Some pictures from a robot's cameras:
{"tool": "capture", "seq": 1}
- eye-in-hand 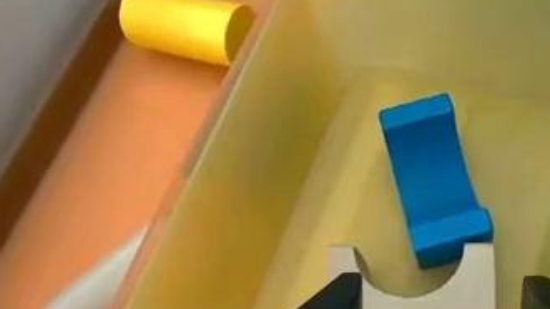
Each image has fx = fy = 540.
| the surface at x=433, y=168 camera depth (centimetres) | 20 |
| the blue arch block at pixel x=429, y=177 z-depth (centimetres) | 20 |
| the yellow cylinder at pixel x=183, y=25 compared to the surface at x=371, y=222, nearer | surface at x=371, y=222 |
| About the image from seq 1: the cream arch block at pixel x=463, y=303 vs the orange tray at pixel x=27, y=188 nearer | cream arch block |
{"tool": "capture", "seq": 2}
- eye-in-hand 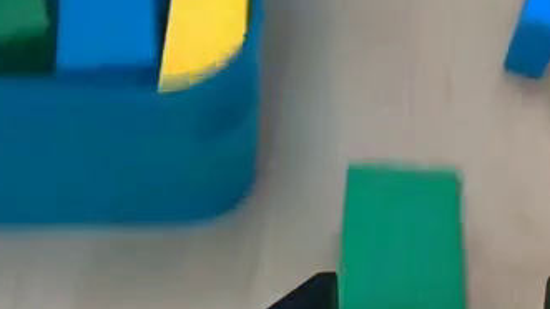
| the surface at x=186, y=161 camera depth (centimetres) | 13 |
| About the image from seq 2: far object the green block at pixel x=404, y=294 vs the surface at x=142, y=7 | surface at x=142, y=7 |
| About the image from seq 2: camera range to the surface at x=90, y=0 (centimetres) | 19 |
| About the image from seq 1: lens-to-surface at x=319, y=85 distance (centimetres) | 24 |
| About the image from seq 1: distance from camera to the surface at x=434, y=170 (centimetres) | 20 |
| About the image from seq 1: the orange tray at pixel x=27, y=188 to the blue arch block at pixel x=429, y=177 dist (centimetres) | 20 |
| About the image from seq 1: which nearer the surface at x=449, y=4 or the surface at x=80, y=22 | surface at x=449, y=4 |
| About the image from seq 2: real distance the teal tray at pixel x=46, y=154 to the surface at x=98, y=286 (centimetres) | 5 |
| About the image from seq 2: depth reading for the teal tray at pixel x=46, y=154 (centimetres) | 12 |
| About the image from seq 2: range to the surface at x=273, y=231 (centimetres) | 16 |
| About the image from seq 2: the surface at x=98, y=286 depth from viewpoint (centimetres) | 15 |
